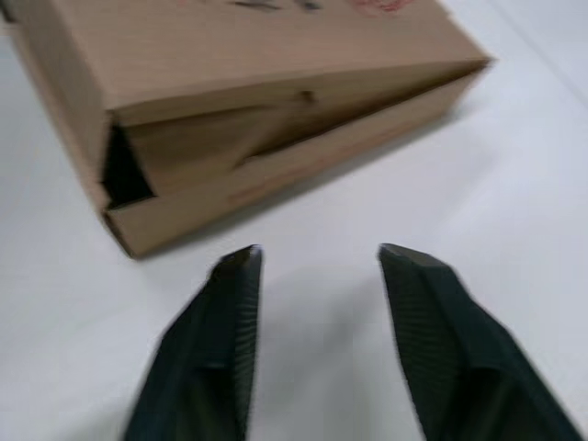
[request] Quick one: the point at [404, 105] or the point at [137, 80], which is farther out from the camera? Reply in plain English.
[reply] The point at [404, 105], by depth.
[request] Based on this photo, what's the distance between the point at [151, 377] and the point at [404, 105] in inches? Reply in plain English.
[reply] Looks like 6.2 inches.
[request] I need to know if the point at [151, 377] is closer than 4.1 inches to the camera. Return a boolean.
[reply] True
[request] Tell me how far into the scene the point at [241, 155] sits, measured from the camera. Report lengths in inches. Reply in plain English.
[reply] It's roughly 4.7 inches from the lens.
[request] In this picture, how far from the camera is the point at [238, 92] in inches? Reply in plain English.
[reply] Maybe 3.7 inches.
[request] Range to the point at [508, 353] in inches? Reply in plain English.
[reply] Roughly 2.5 inches.
[request] How far away from the viewer does the point at [118, 101] sit in inches? Reply in plain English.
[reply] Approximately 3.0 inches.
[request] how far apart the point at [137, 80] and the point at [508, 353]
Report lengths in inches. Reply in plain English.
[reply] I get 3.7 inches.
